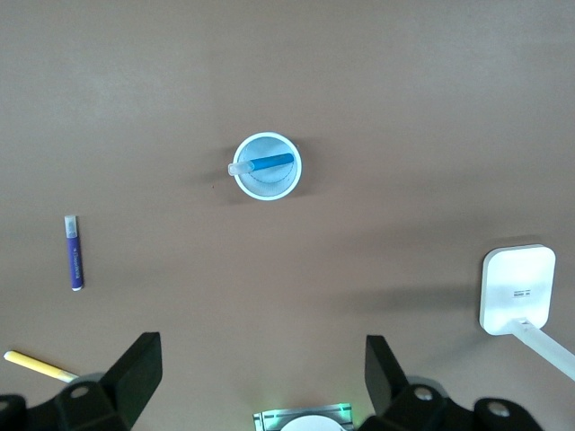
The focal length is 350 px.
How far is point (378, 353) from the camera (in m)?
0.13
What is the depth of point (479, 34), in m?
0.51
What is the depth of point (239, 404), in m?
0.68
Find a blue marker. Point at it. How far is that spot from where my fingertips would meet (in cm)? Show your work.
Where the fingertips would meet: at (266, 343), depth: about 16.4 cm
Blue marker: at (75, 259), depth: about 58.0 cm
Ahead = object depth - fingertip depth = 58.0 - 16.4 = 41.6 cm
Right of the fingertips: about -35.0 cm
Down from the fingertips: about 1.3 cm
Straight-line distance = sqrt(ahead^2 + right^2 + down^2) = sqrt(41.6^2 + (-35.0)^2 + 1.3^2) = 54.4 cm
